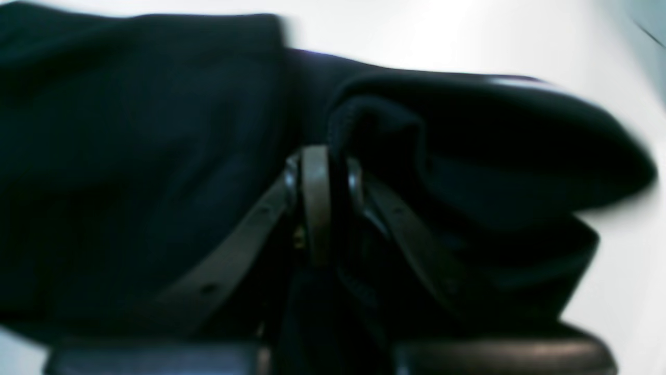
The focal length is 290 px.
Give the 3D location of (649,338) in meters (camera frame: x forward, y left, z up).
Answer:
(0.235, -0.267, -0.127)

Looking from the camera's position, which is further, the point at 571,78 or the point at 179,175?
the point at 571,78

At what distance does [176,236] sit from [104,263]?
46mm

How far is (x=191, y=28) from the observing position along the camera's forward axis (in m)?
0.186

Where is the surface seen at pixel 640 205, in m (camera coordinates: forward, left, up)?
(0.248, -0.271, -0.016)

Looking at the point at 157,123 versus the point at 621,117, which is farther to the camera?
the point at 621,117

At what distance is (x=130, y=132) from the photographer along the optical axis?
0.178 m

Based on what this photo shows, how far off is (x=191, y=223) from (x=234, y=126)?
0.216ft

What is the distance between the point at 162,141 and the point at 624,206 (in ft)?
1.212

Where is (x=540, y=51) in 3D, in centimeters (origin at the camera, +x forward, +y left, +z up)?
(25.1, -18.4, 12.1)

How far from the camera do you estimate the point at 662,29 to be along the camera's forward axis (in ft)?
0.926

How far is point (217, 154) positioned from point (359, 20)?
15.2 centimetres

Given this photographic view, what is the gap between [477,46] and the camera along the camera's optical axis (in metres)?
0.240

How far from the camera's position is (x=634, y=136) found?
10.05 inches

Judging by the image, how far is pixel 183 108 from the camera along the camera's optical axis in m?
0.182

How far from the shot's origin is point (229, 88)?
0.185 metres

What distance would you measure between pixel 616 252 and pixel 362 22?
285mm

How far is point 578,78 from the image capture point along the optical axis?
0.254m

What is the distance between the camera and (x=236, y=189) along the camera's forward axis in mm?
175

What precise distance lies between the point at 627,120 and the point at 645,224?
0.095 m

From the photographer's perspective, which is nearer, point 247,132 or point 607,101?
point 247,132
